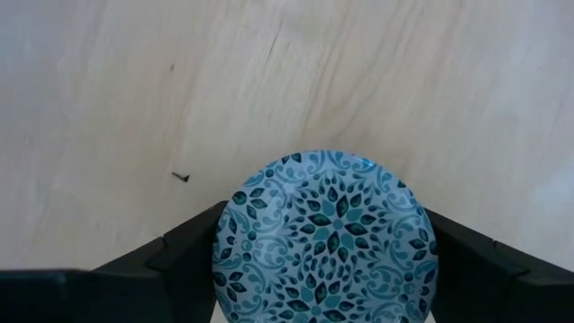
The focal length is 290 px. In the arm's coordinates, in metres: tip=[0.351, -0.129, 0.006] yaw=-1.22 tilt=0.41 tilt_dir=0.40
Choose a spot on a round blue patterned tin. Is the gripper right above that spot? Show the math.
Round blue patterned tin: at (326, 258)
Where the gripper would land: (316, 214)
Offset right in the picture ≈ 0.000 m
Offset up in the picture ≈ -0.009 m
Picture right, in the arm's axes = (cos(yaw), sin(yaw)) = (cos(-1.22), sin(-1.22)) = (0.344, -0.939)
Picture up, in the arm's axes = (-sin(yaw), cos(yaw)) = (0.939, 0.344)
Move = offset right * picture right + offset up * picture up = 0.000 * (0.344, -0.939) + (-0.009) * (0.939, 0.344) = (-0.008, -0.003) m
New position = tip + move = (0.351, -0.129) + (-0.008, -0.003) = (0.343, -0.132) m
Length of the move = sqrt((-0.008)^2 + (-0.003)^2) = 0.009 m
Lined up (within 0.02 m)? 0.009 < 0.02, so yes
